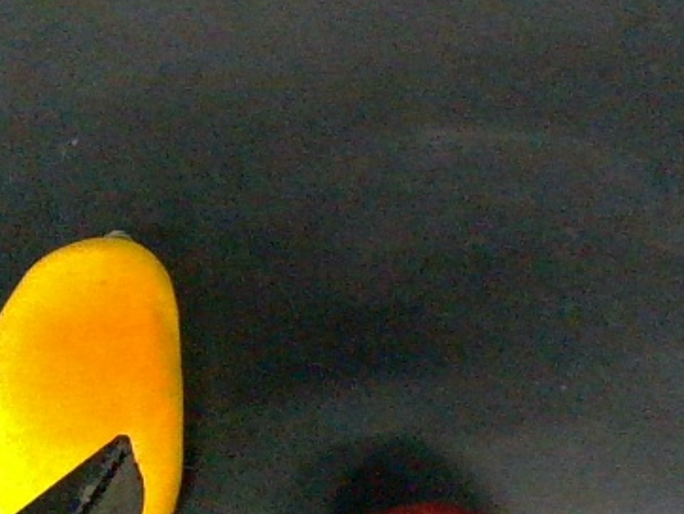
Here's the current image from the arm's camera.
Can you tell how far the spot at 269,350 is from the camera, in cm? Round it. 27 cm
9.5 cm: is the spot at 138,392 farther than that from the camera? yes
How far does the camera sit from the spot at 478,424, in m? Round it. 0.26 m
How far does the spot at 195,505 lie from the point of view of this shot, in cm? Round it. 25 cm
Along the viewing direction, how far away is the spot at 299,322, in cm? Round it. 27 cm
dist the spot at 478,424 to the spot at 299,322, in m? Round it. 0.07 m
